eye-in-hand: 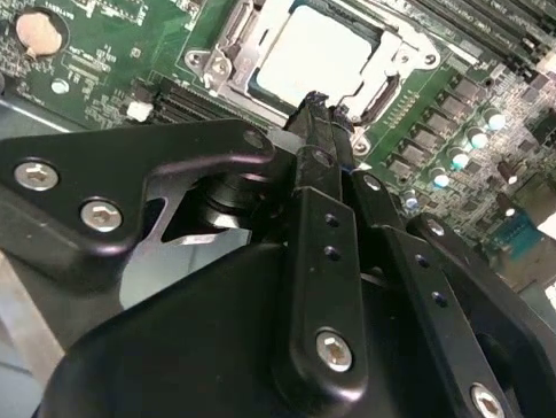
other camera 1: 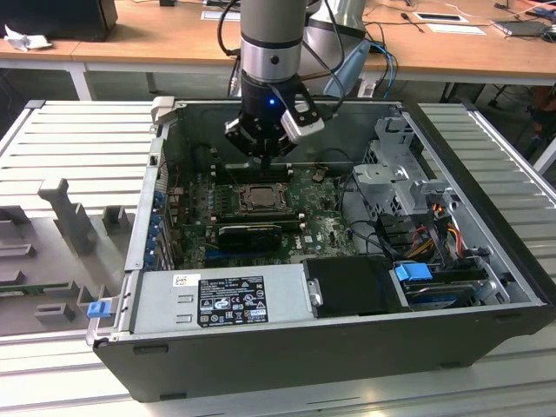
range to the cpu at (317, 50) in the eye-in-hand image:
20.0 cm
